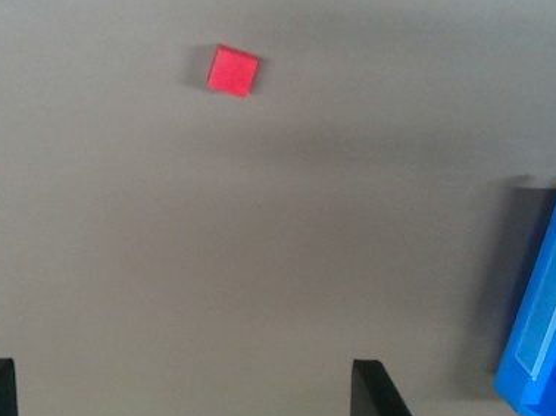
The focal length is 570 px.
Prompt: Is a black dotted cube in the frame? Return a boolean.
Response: false

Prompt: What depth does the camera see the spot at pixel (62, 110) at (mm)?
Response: The camera is 502mm from the spot at pixel (62, 110).

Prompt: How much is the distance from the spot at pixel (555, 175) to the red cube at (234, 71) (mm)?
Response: Best guess: 339mm.

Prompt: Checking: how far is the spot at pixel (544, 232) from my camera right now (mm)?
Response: Around 616mm.

